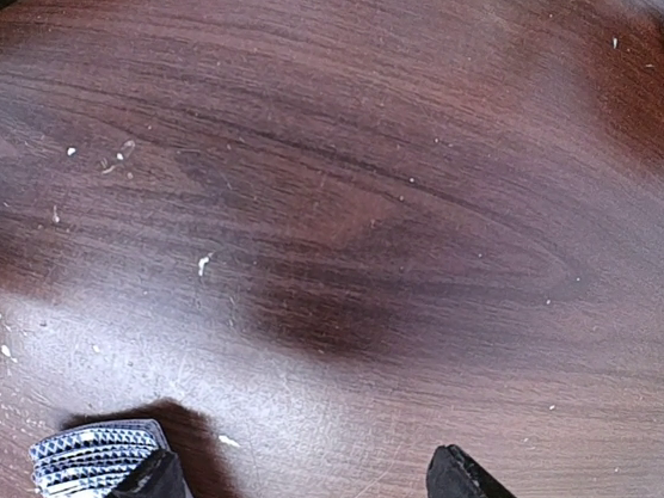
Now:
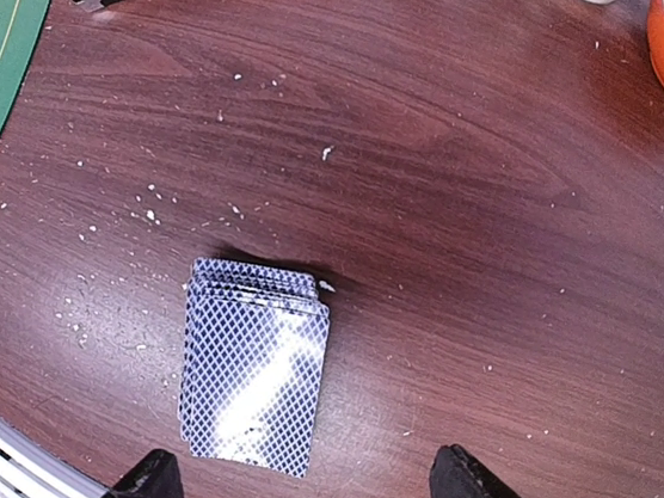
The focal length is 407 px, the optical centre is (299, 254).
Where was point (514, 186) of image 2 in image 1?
[494, 284]
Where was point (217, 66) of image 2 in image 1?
[45, 136]
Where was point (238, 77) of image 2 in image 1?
[71, 151]
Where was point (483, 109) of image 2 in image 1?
[449, 166]
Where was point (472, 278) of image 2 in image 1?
[429, 417]
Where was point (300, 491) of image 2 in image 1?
out of view
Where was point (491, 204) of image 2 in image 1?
[459, 316]
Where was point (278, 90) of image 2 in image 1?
[126, 168]
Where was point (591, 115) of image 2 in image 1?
[608, 155]
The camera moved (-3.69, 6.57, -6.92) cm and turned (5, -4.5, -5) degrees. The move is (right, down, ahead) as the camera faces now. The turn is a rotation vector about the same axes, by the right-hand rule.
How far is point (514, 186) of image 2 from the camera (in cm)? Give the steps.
Match in image 1: (494, 284)
Lens distortion: too large to triangulate
Estimated depth ≈ 19.7 cm
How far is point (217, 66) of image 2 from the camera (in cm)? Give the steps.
Match in image 1: (45, 136)
Lens distortion: too large to triangulate
Estimated depth ≈ 21.1 cm
